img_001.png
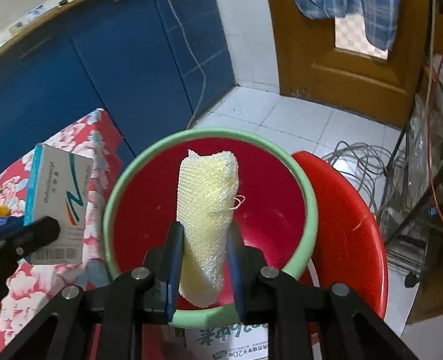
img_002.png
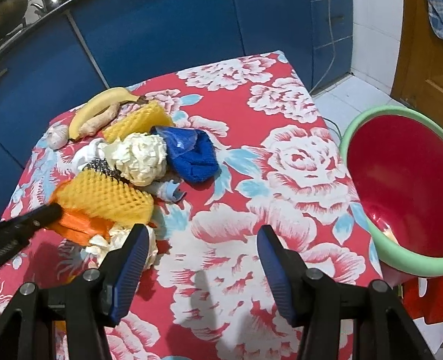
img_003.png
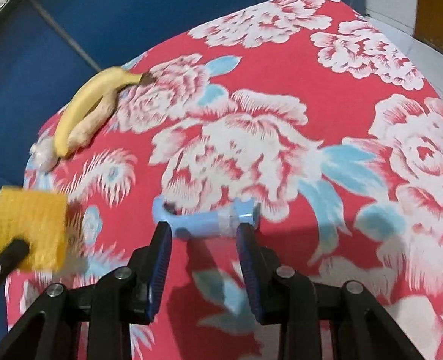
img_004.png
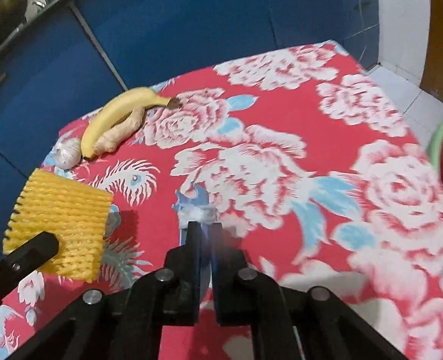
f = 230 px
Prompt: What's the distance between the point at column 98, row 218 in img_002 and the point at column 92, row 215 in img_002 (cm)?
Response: 0.6

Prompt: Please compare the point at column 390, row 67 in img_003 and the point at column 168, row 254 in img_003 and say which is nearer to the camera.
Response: point at column 168, row 254 in img_003

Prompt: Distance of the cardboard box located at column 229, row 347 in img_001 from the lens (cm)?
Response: 33.8

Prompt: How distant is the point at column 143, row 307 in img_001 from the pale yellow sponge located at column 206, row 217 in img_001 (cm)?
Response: 5.2

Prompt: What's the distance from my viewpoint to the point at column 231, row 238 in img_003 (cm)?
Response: 14.3

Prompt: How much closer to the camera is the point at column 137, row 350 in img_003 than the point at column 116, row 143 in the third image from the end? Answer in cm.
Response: 10.3

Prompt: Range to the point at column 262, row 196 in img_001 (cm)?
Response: 35.8

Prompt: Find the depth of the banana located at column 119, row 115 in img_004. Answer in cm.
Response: 31.2

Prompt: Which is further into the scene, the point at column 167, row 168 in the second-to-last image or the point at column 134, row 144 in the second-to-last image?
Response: point at column 134, row 144 in the second-to-last image

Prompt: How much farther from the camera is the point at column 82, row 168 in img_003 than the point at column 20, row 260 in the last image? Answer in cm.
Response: 13.6

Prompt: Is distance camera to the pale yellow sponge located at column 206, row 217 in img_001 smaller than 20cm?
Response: Yes

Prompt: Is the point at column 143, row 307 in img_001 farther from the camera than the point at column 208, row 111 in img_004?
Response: No

